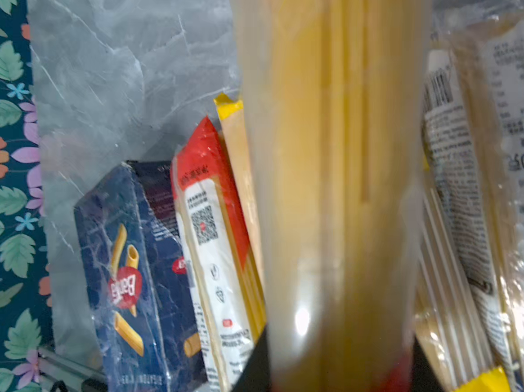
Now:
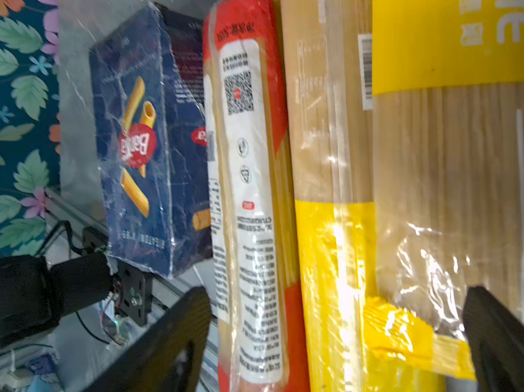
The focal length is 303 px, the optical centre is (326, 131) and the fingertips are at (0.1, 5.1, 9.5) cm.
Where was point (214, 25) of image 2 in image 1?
[176, 172]
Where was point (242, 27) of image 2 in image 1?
[198, 171]
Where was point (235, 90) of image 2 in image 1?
[200, 223]
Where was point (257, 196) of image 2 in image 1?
[232, 313]
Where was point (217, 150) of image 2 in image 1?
[195, 277]
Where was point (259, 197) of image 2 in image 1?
[234, 313]
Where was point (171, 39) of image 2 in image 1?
[144, 187]
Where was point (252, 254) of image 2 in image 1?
[238, 368]
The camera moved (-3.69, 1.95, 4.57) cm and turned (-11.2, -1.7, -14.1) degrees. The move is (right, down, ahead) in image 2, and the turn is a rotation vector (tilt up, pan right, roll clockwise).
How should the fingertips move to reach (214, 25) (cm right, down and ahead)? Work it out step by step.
In image 1: (176, 172)
Lens distortion: small, but non-square pixels can throw off triangulation
Depth ≈ 19.7 cm
Right of the camera ≈ -7.3 cm
Down from the camera ≈ -6.5 cm
From the fingertips = (right, down, depth) - fingertips = (-7.3, -6.5, 19.7) - (0.1, 5.1, 9.5) = (-7.4, -11.6, 10.2) cm
Is that point where the fingertips would close? no
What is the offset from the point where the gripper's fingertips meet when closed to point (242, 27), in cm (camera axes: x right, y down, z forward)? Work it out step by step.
In image 1: (198, 171)
Lens distortion: small, but non-square pixels can throw off triangulation
Depth ≈ 18.5 cm
Right of the camera ≈ -5.2 cm
Down from the camera ≈ -5.9 cm
From the fingertips = (right, down, depth) - fingertips = (-5.2, -5.9, 18.5) - (0.1, 5.1, 9.5) = (-5.3, -11.0, 9.0) cm
Is that point where the fingertips would close? no
